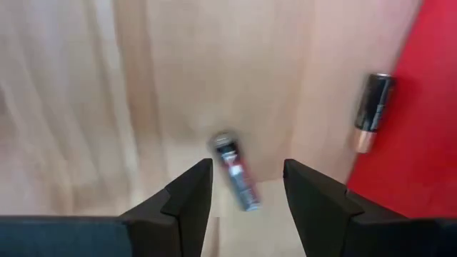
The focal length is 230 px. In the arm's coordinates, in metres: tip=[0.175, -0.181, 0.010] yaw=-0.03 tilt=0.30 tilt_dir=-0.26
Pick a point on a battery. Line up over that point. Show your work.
Battery: pixel (224, 141)
Where the gripper would land: (229, 138)
Error right in the image: about -0.004 m
Error up in the image: about -0.001 m
Image right, in the arm's axes = (cos(yaw), sin(yaw)) = (cos(-0.03), sin(-0.03)) = (1.000, -0.030)
Image up, in the arm's axes = (-sin(yaw), cos(yaw)) = (0.030, 1.000)
Move = error right * image right + error up * image up = -0.004 * (1.000, -0.030) + (-0.001) * (0.030, 1.000) = (-0.004, -0.001) m
New position = tip + move = (0.175, -0.181) + (-0.004, -0.001) = (0.171, -0.182) m
Length of the move = sqrt((-0.004)^2 + (-0.001)^2) = 0.004 m
Lined up before the move (within 0.02 m)? 0.004 < 0.02, so yes
